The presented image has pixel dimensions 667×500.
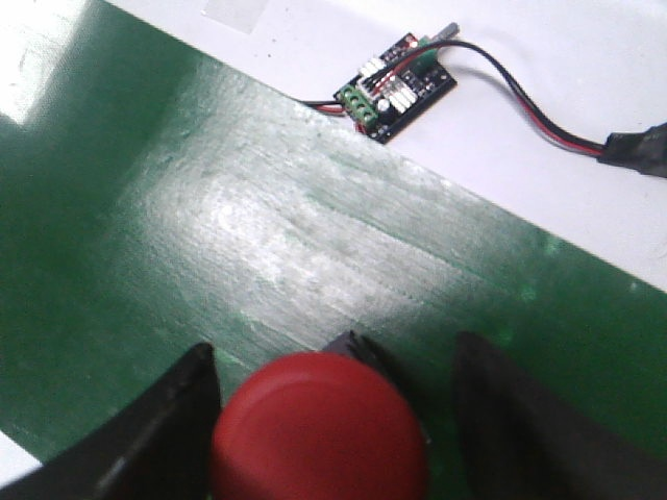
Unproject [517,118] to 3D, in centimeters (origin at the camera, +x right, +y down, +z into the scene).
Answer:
(8.8, -5.6, 24.2)

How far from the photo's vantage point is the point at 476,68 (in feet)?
0.817

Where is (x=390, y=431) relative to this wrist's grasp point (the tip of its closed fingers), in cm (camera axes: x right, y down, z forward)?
(0.6, -0.2, -3.6)

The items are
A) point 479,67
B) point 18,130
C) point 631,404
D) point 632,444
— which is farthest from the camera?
point 479,67

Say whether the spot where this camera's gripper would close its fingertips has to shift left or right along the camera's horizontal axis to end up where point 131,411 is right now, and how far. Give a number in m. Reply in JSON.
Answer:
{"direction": "left", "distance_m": 0.035}

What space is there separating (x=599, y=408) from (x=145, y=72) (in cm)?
18.7

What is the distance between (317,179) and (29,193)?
0.105m

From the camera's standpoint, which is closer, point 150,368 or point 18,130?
point 150,368

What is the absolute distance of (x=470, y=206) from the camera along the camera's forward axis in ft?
0.539

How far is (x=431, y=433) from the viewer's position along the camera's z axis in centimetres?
15.5

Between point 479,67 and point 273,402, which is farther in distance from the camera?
point 479,67

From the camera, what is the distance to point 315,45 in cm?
26.3

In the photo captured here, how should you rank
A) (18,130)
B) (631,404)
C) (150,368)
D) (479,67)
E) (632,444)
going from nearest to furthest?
(632,444) → (631,404) → (150,368) → (18,130) → (479,67)

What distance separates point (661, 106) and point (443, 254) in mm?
149

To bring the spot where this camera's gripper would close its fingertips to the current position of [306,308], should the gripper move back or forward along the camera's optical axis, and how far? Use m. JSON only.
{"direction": "forward", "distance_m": 0.050}

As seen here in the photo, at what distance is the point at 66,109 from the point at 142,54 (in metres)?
0.035

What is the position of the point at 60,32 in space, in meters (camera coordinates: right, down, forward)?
(-0.102, -0.078, 0.197)

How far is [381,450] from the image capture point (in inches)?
3.10

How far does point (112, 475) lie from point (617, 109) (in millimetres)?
248

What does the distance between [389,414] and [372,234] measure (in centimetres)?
9.1

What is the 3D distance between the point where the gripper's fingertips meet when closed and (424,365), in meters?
0.050

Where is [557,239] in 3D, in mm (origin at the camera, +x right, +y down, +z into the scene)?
(70, 0, 159)

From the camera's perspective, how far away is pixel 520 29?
9.83 inches

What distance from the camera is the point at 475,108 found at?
0.245 metres

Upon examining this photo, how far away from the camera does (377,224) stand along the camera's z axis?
0.550 feet

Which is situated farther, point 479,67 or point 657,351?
point 479,67

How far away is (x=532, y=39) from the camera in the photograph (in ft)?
0.814
